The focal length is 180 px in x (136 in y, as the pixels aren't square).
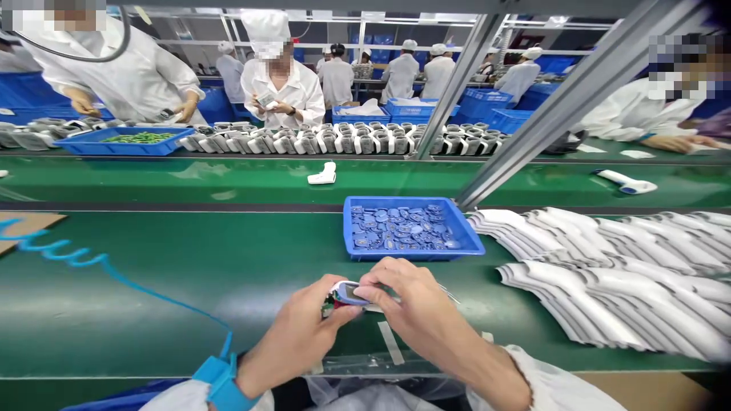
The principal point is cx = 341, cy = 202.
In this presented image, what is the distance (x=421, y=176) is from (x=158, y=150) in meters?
1.072

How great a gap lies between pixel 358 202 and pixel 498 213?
0.313 m

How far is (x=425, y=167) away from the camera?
2.525ft

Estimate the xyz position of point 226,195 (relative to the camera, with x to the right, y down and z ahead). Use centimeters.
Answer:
(-90.4, -7.4, 139.8)

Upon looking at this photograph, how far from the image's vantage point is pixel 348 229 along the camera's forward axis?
1.134ft

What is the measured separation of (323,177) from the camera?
0.552 m

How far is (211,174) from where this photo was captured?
1290mm

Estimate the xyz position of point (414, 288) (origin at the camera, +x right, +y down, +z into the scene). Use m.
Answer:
(0.072, 0.112, 0.174)

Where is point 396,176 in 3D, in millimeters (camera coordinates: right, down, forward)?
(272, -173, 879)

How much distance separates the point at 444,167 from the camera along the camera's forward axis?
31.94 inches

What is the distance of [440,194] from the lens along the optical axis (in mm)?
908

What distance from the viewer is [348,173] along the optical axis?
85.7cm

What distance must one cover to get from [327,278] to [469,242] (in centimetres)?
29.0

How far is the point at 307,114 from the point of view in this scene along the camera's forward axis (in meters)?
1.041

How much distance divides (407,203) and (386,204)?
2.21 inches

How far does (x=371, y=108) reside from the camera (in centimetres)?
173.6
